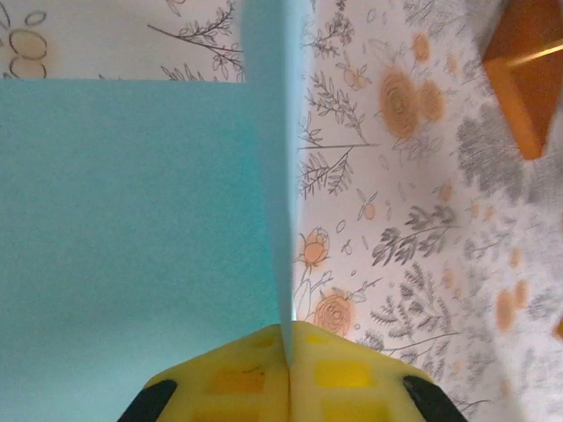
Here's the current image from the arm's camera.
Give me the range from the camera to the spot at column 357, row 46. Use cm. about 20.5 cm
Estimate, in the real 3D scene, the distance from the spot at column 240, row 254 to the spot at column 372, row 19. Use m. about 0.170 m
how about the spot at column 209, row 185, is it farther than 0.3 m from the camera no
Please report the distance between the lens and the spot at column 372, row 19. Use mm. about 215 mm
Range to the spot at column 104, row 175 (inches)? about 4.6 in
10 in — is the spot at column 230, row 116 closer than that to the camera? yes
